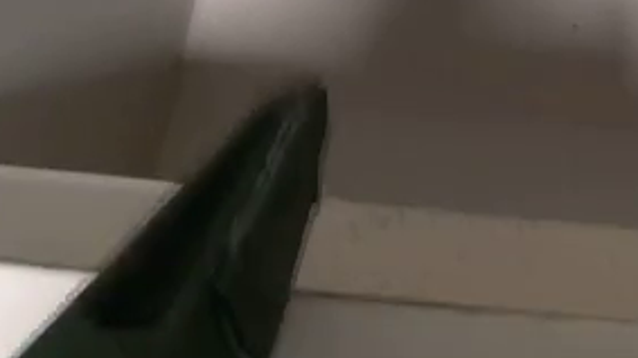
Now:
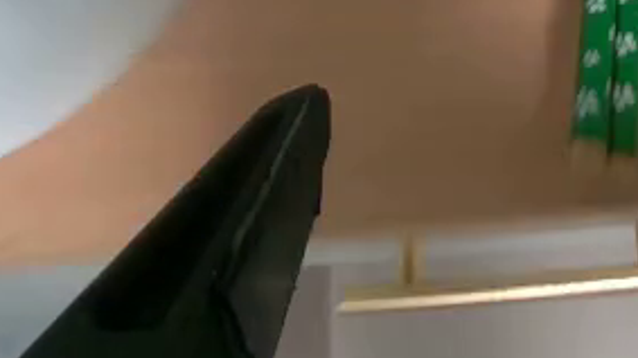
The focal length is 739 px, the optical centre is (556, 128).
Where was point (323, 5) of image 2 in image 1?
out of view
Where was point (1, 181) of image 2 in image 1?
out of view
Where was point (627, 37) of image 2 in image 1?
out of view
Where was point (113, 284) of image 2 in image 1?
on the gripper
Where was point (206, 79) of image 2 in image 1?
out of view
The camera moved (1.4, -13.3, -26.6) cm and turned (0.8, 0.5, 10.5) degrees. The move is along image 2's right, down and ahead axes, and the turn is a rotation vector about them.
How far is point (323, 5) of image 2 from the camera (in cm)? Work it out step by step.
Match in image 1: out of view, so can't triangulate
Depth ≈ 18.8 cm
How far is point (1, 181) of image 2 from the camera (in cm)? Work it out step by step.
Match in image 1: out of view, so can't triangulate
Depth ≈ 17.3 cm
